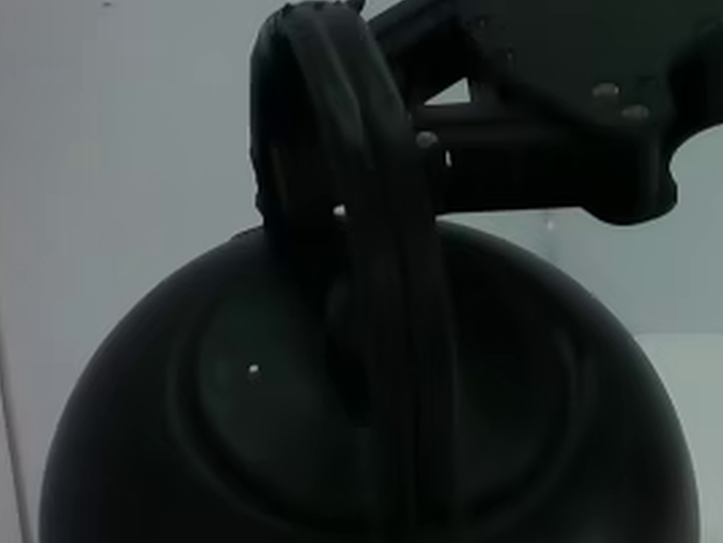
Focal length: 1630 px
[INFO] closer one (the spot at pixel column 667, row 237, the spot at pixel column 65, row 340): the spot at pixel column 65, row 340
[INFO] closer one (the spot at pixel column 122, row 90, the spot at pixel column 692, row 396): the spot at pixel column 122, row 90
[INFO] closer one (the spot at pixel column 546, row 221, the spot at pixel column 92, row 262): the spot at pixel column 92, row 262
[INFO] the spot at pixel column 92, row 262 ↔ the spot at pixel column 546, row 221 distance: 0.361m
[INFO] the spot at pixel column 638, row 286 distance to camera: 0.882m
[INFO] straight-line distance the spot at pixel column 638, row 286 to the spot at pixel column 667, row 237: 0.033m
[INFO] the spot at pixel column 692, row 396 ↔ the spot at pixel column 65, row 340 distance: 0.310m
